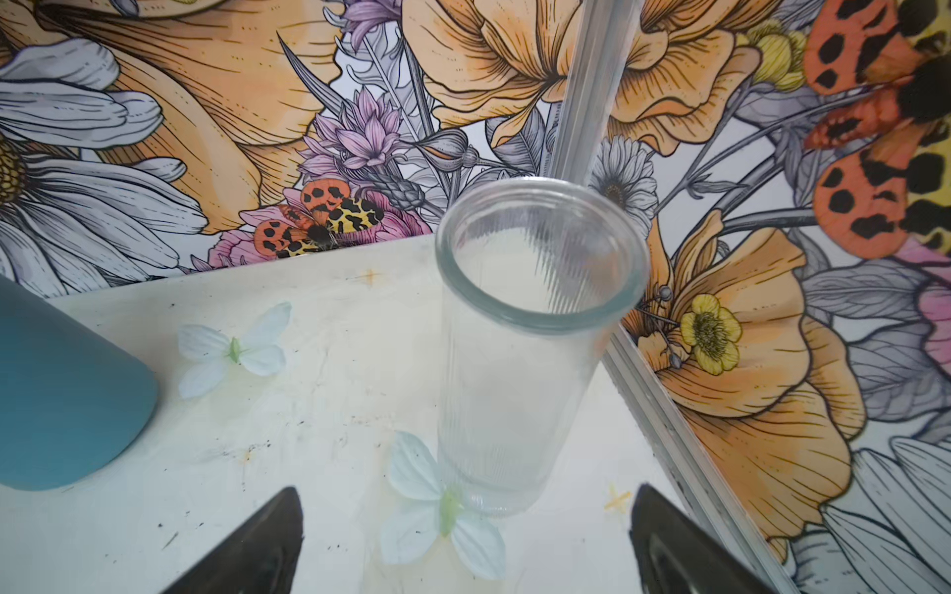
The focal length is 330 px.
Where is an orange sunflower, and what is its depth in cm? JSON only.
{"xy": [751, 366], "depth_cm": 25.5}
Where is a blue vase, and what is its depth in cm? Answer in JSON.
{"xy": [77, 390], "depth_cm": 22.0}
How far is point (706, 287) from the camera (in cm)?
28.1
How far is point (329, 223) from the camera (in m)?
0.405
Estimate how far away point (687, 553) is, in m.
0.068
